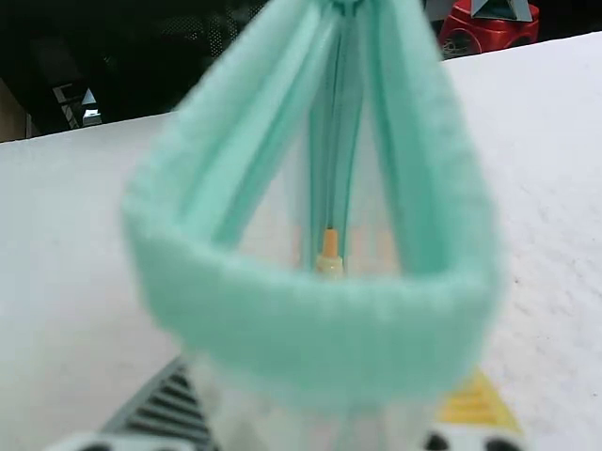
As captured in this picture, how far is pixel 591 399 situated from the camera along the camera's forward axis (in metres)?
0.231

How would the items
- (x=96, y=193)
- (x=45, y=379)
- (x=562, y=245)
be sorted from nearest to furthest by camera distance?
(x=45, y=379) < (x=562, y=245) < (x=96, y=193)

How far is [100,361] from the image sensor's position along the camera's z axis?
263mm

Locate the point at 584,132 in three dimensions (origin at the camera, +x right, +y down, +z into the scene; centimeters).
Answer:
(27.8, -9.0, 41.6)

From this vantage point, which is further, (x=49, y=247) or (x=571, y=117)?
(x=571, y=117)

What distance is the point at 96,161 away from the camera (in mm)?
418

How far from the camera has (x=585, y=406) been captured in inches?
9.03

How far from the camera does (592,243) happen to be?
1.026 ft

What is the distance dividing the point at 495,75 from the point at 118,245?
45.7 cm

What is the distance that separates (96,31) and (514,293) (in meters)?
0.554

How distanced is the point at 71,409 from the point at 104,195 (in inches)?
7.67

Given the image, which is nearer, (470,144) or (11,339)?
(11,339)

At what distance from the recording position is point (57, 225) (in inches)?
14.05

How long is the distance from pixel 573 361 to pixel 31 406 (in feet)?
1.035

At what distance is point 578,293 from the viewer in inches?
11.12

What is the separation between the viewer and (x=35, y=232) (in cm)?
35.2

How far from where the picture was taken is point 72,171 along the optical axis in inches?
16.11

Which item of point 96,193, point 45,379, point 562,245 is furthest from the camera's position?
point 96,193

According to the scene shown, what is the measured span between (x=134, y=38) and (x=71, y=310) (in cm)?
39.8

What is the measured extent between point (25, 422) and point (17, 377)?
1.31 inches

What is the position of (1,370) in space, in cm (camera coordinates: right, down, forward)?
(-18.5, 9.0, 26.2)

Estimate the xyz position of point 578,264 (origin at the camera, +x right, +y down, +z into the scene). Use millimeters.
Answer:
(196, 28, 300)

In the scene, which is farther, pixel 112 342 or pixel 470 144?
pixel 470 144
